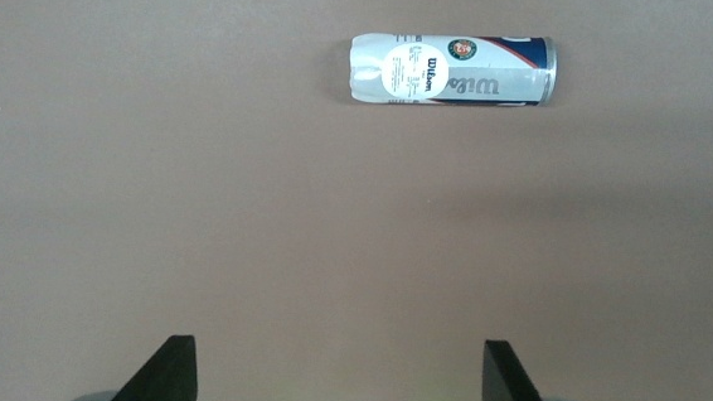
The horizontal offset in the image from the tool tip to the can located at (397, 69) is 0.036 m to the right.
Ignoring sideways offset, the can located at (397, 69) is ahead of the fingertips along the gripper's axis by 0.362 m.
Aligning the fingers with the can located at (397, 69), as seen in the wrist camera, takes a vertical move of 0.150 m up.
